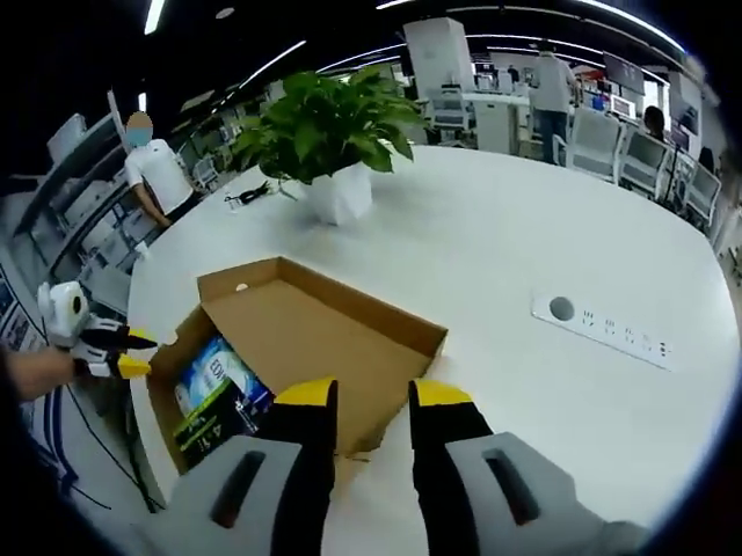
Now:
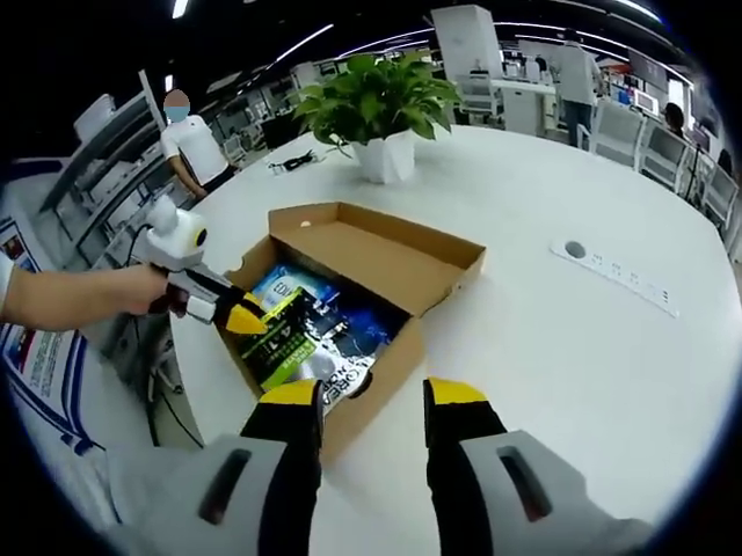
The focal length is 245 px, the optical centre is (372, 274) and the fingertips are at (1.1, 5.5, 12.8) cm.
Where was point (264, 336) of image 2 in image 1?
[199, 430]
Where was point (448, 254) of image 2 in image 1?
[404, 335]
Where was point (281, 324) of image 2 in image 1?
[212, 420]
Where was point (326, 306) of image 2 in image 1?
[253, 407]
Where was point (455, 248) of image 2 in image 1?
[412, 329]
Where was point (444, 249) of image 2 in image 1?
[399, 329]
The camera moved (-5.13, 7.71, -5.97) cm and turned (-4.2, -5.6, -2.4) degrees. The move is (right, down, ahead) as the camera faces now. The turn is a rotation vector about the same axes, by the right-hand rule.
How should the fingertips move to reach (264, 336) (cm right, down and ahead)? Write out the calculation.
In image 1: (199, 430)
Lens distortion: too large to triangulate
Depth by eye: about 26.5 cm
Right of the camera: about -12.8 cm
Down from the camera: about 7.4 cm
Offset = (right, down, depth) - fingertips = (-12.8, 7.4, 26.5) - (1.1, 5.5, 12.8) = (-13.9, 1.9, 13.7) cm
Between the fingers? no
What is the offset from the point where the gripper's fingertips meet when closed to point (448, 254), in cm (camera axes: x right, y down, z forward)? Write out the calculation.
In image 1: (404, 335)
Lens distortion: small
With the camera's turn undone = (404, 335) rotated by (4.2, 5.6, 2.4) degrees = (426, 319)
Parallax in y = 319 - 254 = 65 px
Pixels from centre = 319 - 274 = 45 px
Depth = (focal length * move down - pixels from centre * move ahead) / parallax = (245 * 7.71 - 45 * (-5.97)) / 65 = (1888.95 - (-268.65)) / 65 = 2157.6 / 65 = 33.2 cm
Right of the camera: about 10.6 cm
Down from the camera: about -2.8 cm
Offset = (right, down, depth) - fingertips = (10.6, -2.8, 33.2) - (1.1, 5.5, 12.8) = (9.5, -8.3, 20.4) cm
Between the fingers? no
